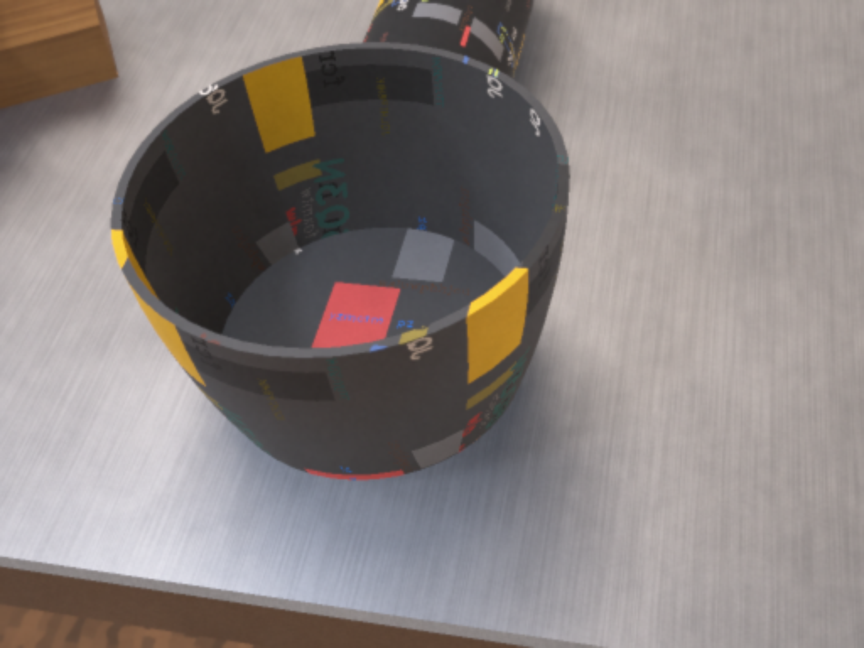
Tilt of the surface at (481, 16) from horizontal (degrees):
40°
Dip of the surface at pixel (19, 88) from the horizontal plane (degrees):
90°
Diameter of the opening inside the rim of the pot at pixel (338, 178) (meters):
0.113 meters
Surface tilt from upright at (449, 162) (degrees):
11°
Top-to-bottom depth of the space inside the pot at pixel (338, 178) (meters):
0.062 meters
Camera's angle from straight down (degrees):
41°
